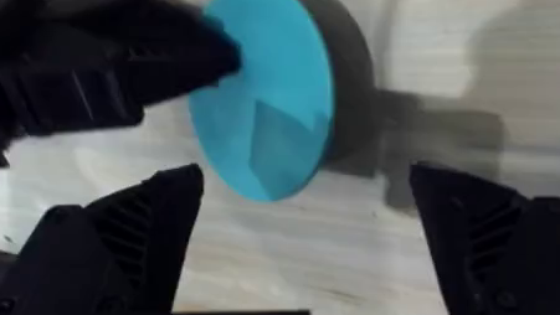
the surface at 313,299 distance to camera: 0.31 m
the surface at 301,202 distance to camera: 0.29 m
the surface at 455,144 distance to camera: 0.22 m
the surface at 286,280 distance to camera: 0.32 m
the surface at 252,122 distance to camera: 0.25 m
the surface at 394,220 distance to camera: 0.26 m
